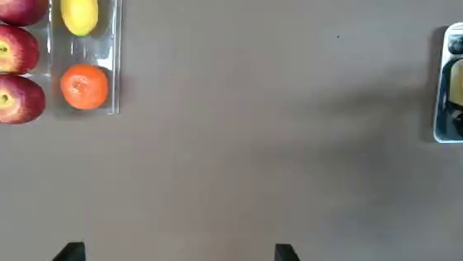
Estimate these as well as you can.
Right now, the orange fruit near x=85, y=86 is 416 mm from the gripper tips.
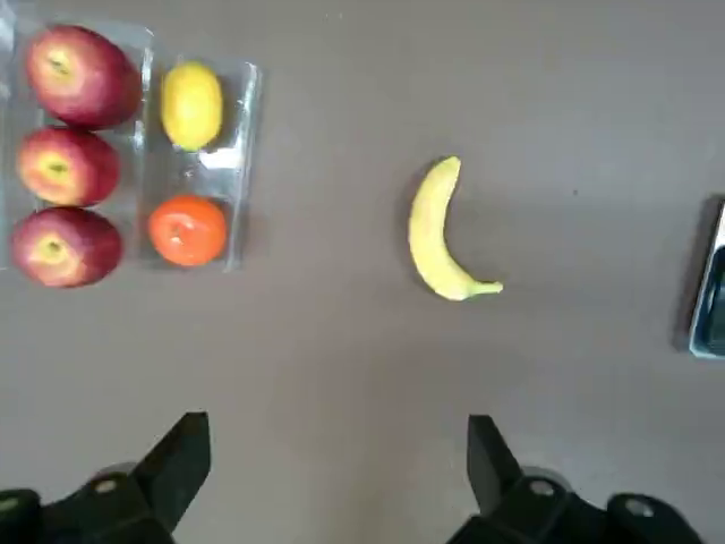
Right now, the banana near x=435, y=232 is 360 mm from the gripper tips.
